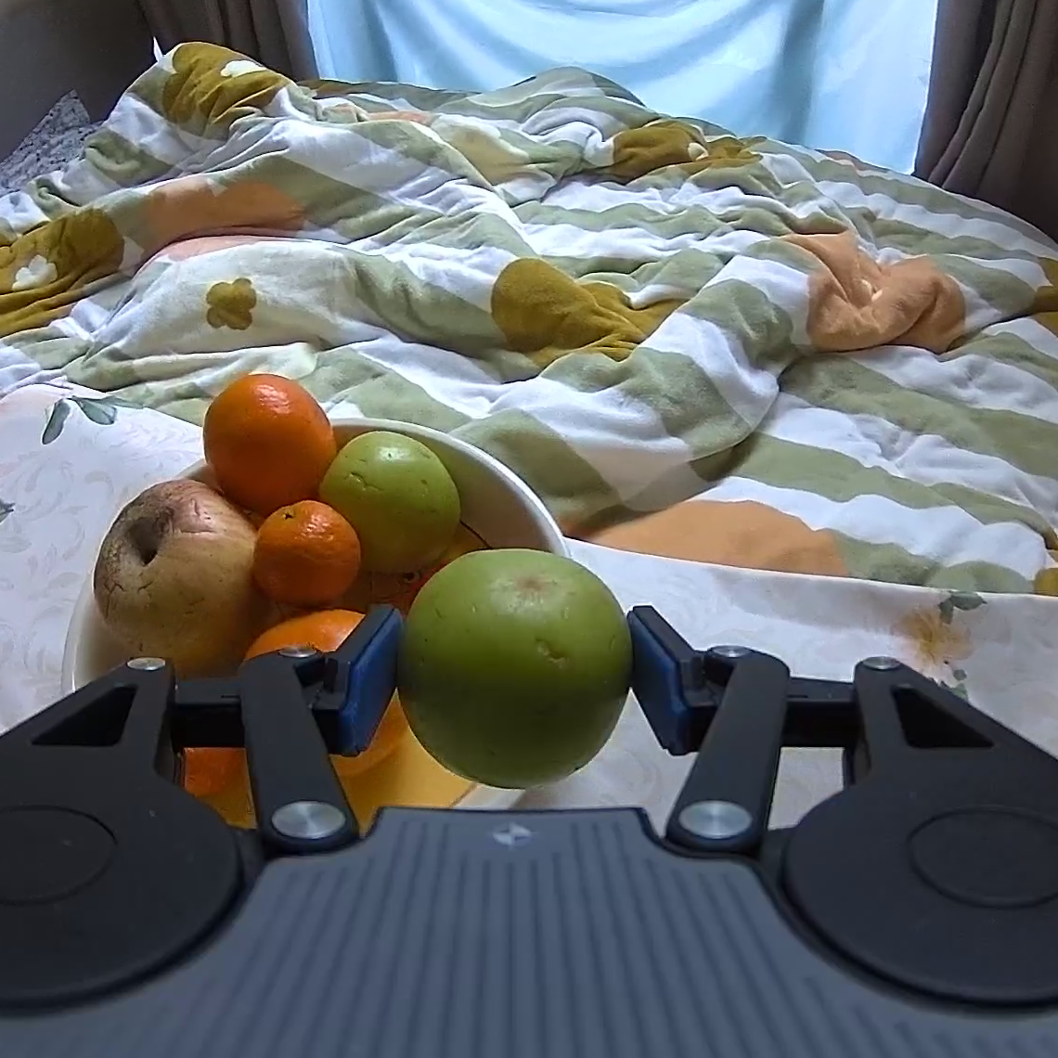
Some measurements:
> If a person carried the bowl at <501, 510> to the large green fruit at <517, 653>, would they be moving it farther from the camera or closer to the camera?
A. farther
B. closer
B.
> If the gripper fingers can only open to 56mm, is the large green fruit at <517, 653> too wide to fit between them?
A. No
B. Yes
A.
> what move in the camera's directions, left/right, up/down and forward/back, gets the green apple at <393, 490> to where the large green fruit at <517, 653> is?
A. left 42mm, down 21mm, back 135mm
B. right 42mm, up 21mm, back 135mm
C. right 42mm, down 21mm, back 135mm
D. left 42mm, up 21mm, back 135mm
C.
